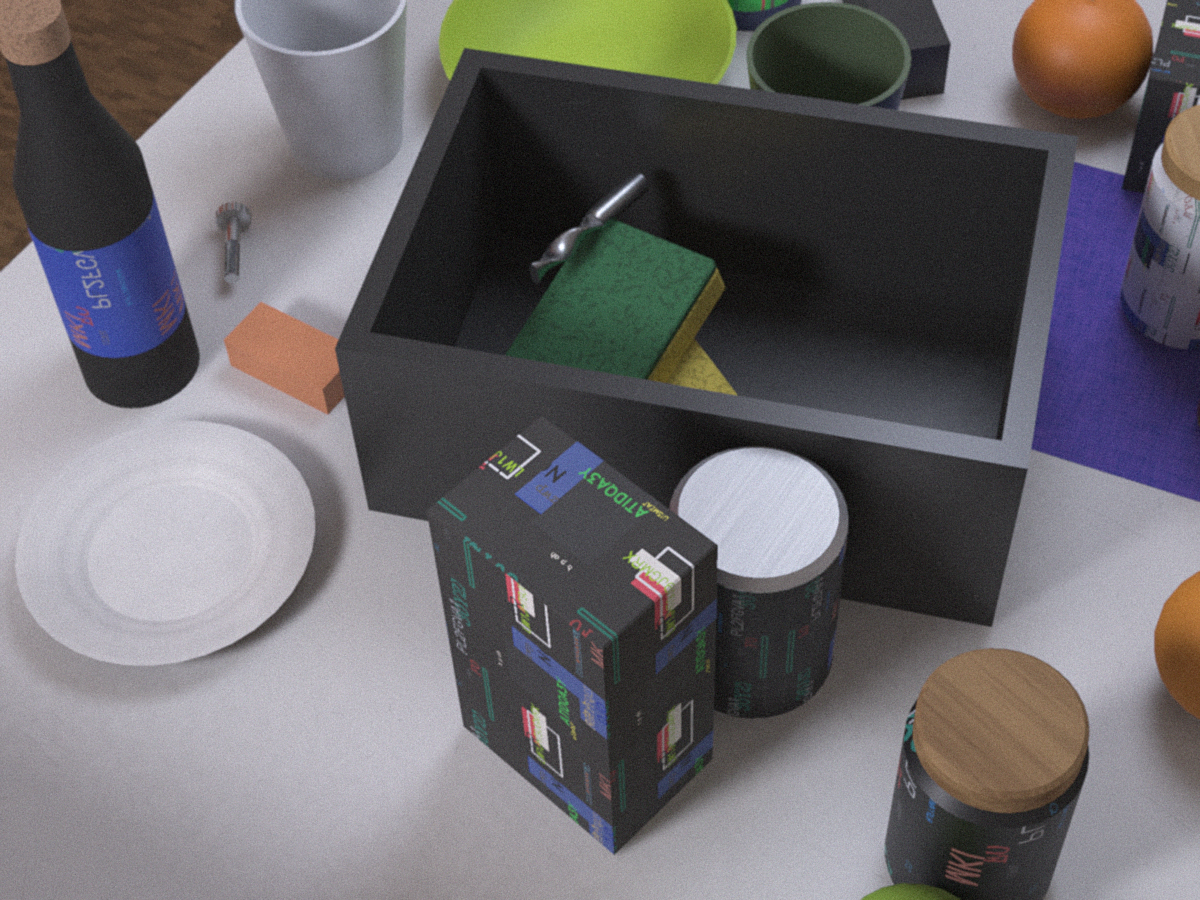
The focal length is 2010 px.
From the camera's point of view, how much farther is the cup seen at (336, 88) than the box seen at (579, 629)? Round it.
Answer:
31 cm
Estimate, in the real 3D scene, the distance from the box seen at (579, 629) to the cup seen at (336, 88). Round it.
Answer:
42 cm
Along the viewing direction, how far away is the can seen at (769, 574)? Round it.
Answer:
81 cm
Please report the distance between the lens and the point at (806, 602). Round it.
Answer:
82 cm
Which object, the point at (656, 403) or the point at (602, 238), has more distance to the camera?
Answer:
The point at (602, 238)
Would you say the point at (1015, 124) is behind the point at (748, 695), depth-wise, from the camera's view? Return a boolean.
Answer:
True
